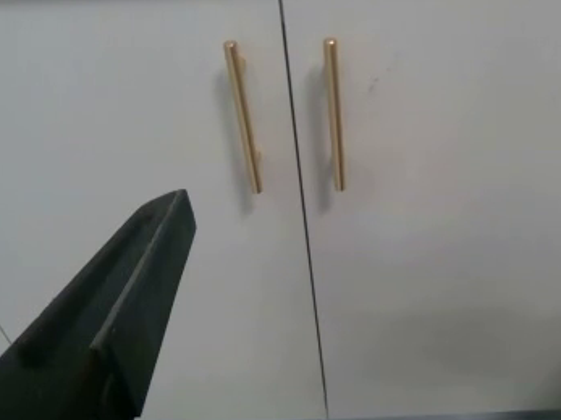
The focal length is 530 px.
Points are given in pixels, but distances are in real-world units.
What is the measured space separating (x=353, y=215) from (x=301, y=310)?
159 mm

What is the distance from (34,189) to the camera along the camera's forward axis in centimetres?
56.3

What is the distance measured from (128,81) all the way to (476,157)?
321 millimetres

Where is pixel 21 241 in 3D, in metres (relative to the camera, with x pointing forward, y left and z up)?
(0.609, 0.276, -0.035)

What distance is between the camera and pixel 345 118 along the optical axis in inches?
18.88

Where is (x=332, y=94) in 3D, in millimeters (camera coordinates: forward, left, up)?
(431, -41, 93)

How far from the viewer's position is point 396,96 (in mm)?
462

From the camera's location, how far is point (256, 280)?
2.024 ft

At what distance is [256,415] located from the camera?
31.31 inches

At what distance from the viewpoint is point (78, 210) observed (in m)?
0.574

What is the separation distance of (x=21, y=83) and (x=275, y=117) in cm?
21.7

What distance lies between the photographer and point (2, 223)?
1.951 feet

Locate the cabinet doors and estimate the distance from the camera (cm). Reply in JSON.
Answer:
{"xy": [485, 286], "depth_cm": 59.9}

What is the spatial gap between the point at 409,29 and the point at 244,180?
210 millimetres

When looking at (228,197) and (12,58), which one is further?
(228,197)

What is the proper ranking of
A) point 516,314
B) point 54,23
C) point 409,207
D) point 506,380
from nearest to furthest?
point 54,23
point 409,207
point 516,314
point 506,380

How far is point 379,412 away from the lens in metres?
0.774

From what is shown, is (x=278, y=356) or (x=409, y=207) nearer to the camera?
(x=409, y=207)
